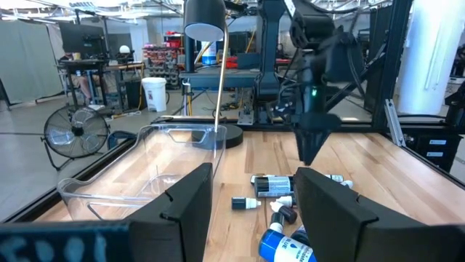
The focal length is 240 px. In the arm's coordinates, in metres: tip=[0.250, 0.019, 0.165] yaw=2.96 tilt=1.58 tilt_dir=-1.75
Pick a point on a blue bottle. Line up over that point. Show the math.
Blue bottle: pixel (280, 249)
Spot straight below the gripper: below the picture
Error right in the picture ≈ 0.038 m
Error up in the picture ≈ 0.105 m
Picture right, in the arm's axes = (cos(yaw), sin(yaw)) = (cos(2.96), sin(2.96)) = (-0.984, 0.181)
Picture up, in the arm's axes = (-sin(yaw), cos(yaw)) = (-0.181, -0.984)
Move = error right × picture right + error up × picture up = 0.038 × (-0.984, 0.181) + 0.105 × (-0.181, -0.984) = (-0.056, -0.096) m
New position = tip + move = (0.250, 0.019) + (-0.056, -0.096) = (0.194, -0.077) m
Length of the move = √((-0.056)² + (-0.096)²) = 0.111 m
Lined up before moving (within 0.02 m)? 0.111 ≥ 0.02, so no
